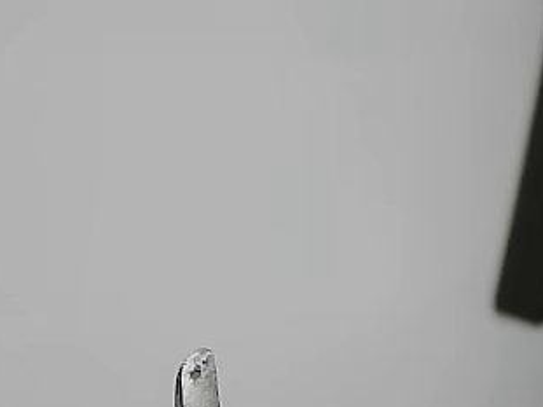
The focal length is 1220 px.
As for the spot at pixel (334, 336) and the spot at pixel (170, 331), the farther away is the spot at pixel (334, 336).
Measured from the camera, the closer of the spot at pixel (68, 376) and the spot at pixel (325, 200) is the spot at pixel (68, 376).
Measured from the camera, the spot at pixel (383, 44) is 317 millimeters away.
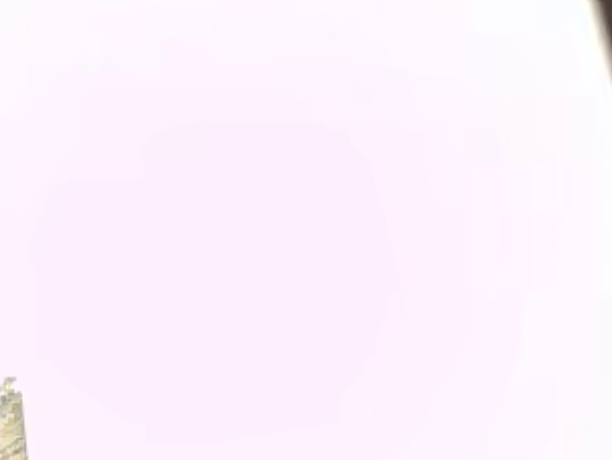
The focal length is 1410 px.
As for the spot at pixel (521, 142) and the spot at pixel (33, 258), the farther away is the spot at pixel (521, 142).
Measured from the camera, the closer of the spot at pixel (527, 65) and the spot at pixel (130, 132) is the spot at pixel (130, 132).
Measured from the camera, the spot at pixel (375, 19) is 562 millimeters away.
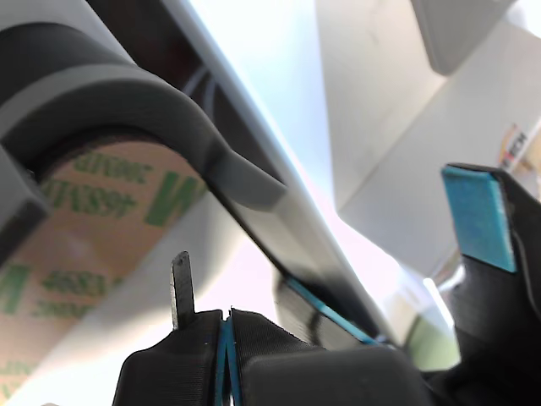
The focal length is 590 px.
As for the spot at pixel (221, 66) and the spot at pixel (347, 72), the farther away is the spot at pixel (347, 72).
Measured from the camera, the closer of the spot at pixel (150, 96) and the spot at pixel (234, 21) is the spot at pixel (150, 96).
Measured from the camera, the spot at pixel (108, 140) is 102 millimeters away.
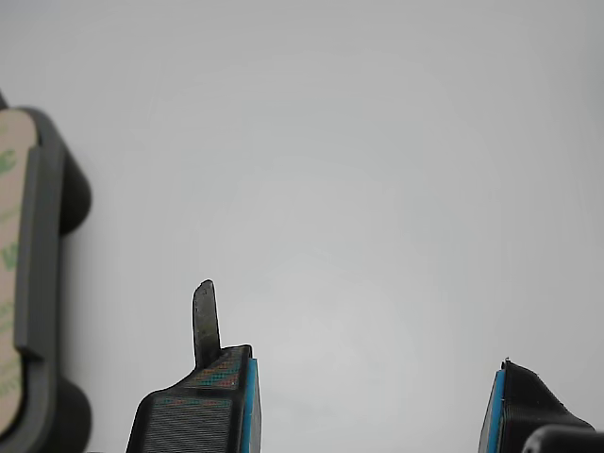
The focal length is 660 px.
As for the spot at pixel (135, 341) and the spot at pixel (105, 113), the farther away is the spot at pixel (105, 113).
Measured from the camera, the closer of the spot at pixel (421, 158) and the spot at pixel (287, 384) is the spot at pixel (287, 384).
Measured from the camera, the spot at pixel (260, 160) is 290 millimeters away.
